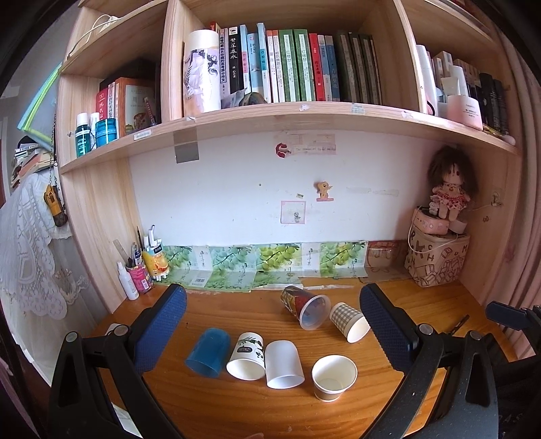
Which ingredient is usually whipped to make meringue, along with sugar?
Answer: Egg whites
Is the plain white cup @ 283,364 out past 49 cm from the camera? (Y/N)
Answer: N
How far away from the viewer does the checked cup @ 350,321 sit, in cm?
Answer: 37.2 cm
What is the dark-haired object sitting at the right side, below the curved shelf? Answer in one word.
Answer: Doll
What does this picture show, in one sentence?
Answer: A robot gripper's two dark jaws reach over a wooden desk with several cups lying or standing on it, below shelves of books and other belongings.
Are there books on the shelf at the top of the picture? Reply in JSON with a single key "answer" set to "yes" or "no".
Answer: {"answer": "yes"}
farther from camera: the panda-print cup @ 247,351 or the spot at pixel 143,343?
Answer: the panda-print cup @ 247,351
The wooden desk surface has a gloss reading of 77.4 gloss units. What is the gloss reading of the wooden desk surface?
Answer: The desk surface has a gloss reading of 77.4 gloss units.
